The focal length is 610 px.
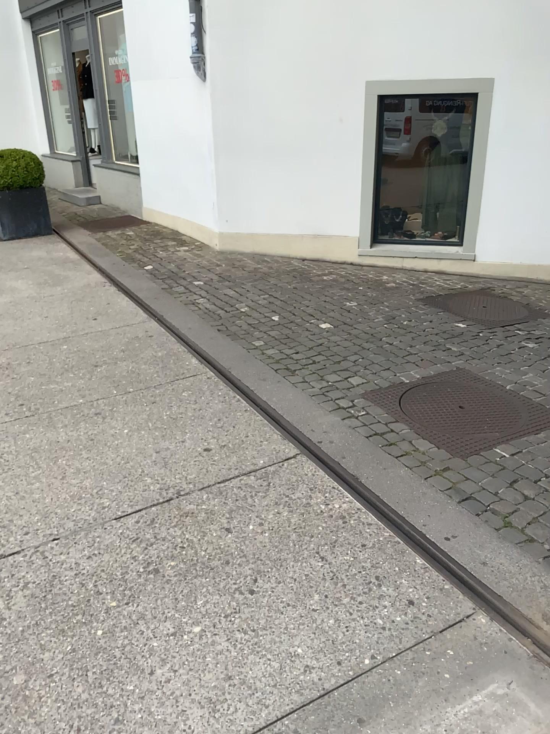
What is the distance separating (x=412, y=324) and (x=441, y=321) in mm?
249

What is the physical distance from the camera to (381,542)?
91.5 inches

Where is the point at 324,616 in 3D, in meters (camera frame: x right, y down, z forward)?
(0.16, 0.84, 2.00)

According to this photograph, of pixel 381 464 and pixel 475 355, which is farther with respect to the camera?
pixel 475 355

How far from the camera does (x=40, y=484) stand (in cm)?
276

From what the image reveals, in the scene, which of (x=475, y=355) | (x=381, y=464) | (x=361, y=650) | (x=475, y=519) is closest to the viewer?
(x=361, y=650)

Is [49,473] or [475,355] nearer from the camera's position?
[49,473]

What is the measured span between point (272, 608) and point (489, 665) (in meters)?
0.69

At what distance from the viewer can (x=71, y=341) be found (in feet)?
14.2

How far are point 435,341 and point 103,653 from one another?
3133 millimetres

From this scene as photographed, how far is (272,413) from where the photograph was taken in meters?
3.31

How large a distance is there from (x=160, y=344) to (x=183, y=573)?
2238 millimetres

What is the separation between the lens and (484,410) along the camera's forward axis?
132 inches

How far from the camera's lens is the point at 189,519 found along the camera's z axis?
8.20ft

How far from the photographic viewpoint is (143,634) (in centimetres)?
197

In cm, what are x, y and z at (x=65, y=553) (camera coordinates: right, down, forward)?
(-79, 74, 233)

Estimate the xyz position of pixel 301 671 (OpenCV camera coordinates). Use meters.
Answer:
(0.08, 0.93, 1.82)

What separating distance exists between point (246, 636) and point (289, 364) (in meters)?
2.15

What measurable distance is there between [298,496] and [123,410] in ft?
4.08

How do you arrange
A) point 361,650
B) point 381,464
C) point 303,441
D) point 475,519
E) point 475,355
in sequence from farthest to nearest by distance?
point 475,355 → point 303,441 → point 381,464 → point 475,519 → point 361,650

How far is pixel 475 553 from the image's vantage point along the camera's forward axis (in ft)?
7.37

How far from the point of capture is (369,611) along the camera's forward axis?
6.63 ft
